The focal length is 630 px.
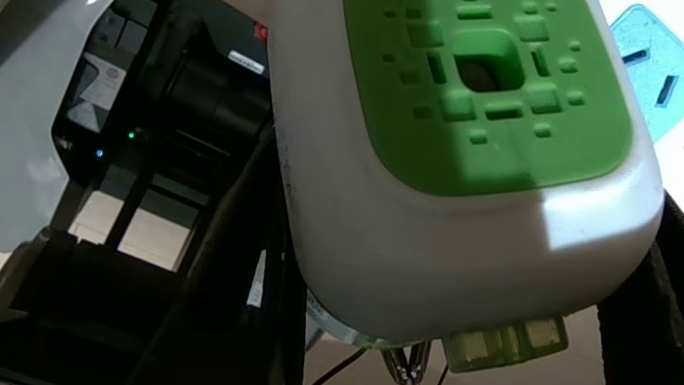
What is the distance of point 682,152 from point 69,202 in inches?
30.71

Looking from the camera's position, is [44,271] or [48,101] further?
[48,101]

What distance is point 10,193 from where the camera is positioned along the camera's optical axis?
0.806 m

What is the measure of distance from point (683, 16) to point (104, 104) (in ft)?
2.393

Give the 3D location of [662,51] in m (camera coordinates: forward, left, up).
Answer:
(0.158, -0.084, 0.037)

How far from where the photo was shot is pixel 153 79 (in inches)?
30.43

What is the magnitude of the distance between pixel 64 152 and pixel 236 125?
0.688 ft

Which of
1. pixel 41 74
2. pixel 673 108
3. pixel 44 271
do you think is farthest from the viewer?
pixel 41 74

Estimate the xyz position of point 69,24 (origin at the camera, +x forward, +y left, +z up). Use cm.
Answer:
(69.7, 29.5, 18.2)

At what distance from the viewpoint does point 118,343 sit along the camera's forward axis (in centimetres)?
35.1

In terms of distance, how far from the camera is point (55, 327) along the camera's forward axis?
1.113ft

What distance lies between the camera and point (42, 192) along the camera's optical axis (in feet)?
2.647

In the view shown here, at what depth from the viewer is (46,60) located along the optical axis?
2.357 feet

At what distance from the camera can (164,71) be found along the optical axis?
2.525 ft

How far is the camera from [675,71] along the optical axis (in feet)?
0.528

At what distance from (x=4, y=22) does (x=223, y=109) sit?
9.81 inches

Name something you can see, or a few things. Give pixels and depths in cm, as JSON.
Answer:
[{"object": "power strip", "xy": [662, 73], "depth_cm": 16.2}]

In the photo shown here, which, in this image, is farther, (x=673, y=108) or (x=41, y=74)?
(x=41, y=74)
